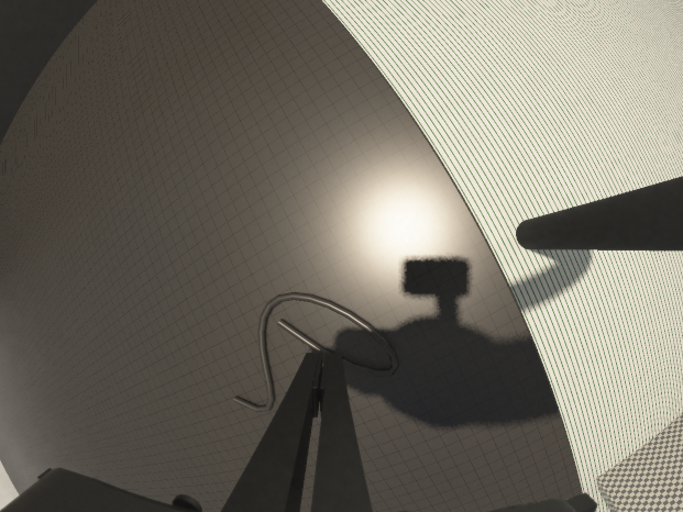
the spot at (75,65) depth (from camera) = 13 inches
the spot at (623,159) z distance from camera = 30 inches
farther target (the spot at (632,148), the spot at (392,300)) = the spot at (632,148)
